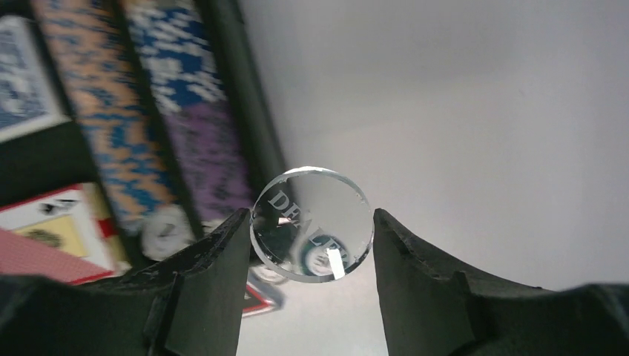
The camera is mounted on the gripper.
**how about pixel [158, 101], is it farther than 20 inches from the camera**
no

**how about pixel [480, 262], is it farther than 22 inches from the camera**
no

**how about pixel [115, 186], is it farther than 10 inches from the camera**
no

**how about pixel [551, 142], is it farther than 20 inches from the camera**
no

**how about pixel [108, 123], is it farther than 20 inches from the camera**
no

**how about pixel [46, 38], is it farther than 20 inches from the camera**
no

